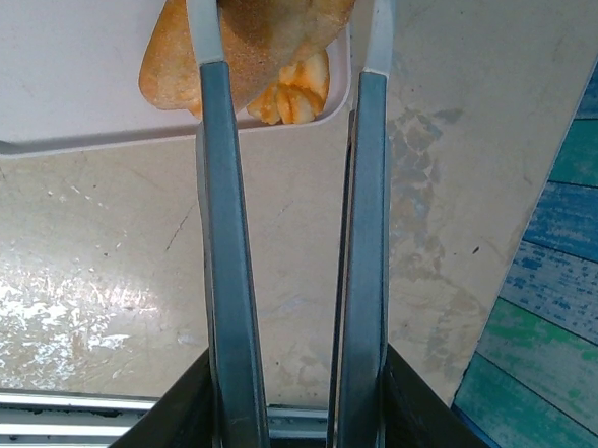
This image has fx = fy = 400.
Compared with the point at (189, 380), the pale-pink tray at (60, 77) is farther from the lens by 0.18 m.
Compared with the point at (34, 101), the point at (333, 293) is farther from the lens by 0.12 m.
Compared with the point at (48, 201), the point at (305, 290) is farther from the lens by 0.09 m.
The camera depth at the point at (155, 257) is 0.30 m.
The point at (197, 281) sits 0.32 m from the camera.
Going straight from the point at (189, 380) to the pale-pink tray at (60, 77) covers 0.25 m.
